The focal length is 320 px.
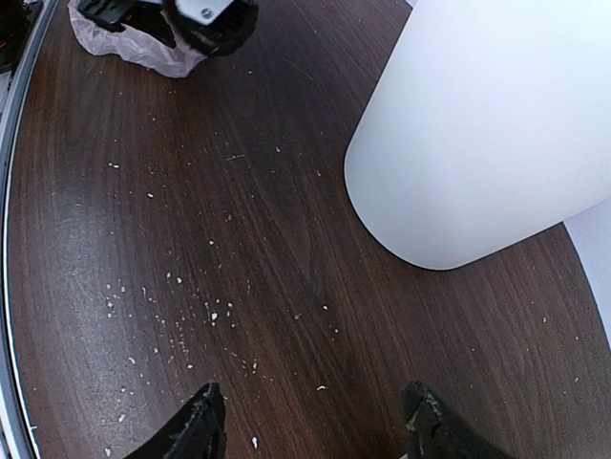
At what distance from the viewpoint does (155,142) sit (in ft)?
0.936

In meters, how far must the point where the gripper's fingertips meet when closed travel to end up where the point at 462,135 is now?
0.156

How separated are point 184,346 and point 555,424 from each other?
1.400 ft

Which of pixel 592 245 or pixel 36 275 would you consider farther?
pixel 592 245

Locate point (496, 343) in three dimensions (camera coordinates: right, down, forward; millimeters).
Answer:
(199, 124, 291)

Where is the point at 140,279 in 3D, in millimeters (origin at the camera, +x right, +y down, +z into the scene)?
(-135, 42, 233)

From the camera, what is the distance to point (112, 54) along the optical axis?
0.319m

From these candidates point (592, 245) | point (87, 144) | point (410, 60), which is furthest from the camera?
point (592, 245)

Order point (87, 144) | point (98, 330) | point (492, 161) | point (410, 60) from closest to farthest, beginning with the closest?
point (492, 161) < point (410, 60) < point (98, 330) < point (87, 144)

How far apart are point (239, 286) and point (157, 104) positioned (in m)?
0.214

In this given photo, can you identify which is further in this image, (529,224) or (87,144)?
(87,144)

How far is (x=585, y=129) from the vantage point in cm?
10.9

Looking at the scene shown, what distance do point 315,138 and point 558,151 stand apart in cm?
24.6

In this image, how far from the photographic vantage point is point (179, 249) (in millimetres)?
252

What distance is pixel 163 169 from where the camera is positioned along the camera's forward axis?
10.87 inches

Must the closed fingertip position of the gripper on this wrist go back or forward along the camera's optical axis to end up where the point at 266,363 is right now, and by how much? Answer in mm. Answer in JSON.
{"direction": "forward", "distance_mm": 141}

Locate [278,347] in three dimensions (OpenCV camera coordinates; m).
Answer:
(-0.025, 0.093, 0.241)

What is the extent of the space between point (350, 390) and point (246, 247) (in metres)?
0.147

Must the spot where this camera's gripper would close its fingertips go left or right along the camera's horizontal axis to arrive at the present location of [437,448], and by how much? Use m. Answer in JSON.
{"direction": "right", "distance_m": 0.031}

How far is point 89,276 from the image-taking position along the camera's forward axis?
0.221m

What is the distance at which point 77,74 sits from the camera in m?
0.295

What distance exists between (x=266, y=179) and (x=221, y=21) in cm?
15.0

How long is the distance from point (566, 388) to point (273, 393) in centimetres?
37.5

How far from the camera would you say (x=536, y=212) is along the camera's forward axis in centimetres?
17.4

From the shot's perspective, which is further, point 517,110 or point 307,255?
point 307,255

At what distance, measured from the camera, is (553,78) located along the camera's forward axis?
0.347 feet

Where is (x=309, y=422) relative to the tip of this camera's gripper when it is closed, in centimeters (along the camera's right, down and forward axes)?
(-0.2, 9.7, 13.0)
